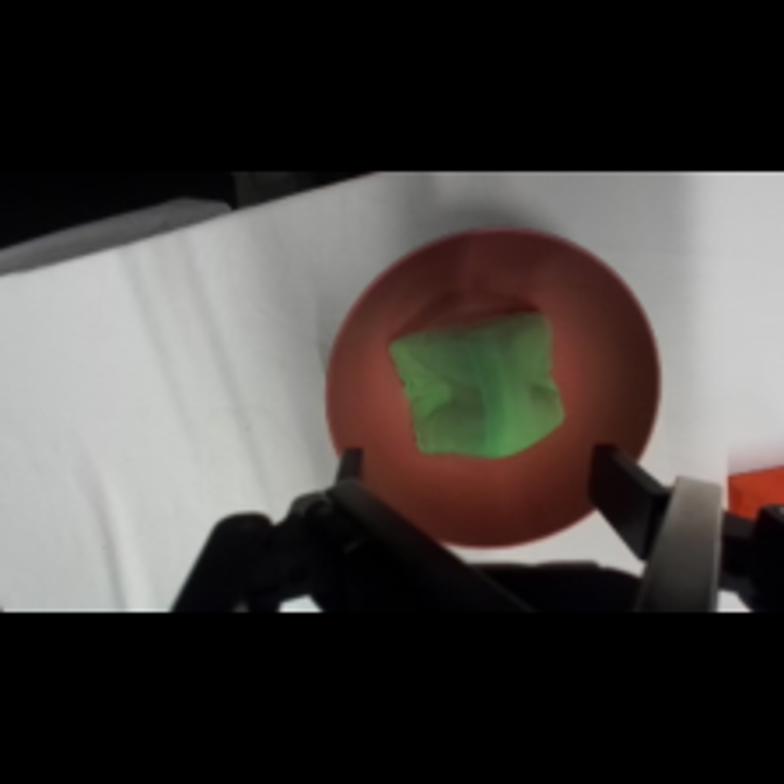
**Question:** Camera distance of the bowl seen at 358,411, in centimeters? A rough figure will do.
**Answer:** 25 cm

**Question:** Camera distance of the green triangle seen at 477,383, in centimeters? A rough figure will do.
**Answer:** 24 cm

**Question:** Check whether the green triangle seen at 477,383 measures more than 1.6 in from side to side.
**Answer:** yes

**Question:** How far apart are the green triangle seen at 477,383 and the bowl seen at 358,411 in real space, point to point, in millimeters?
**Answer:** 71 mm

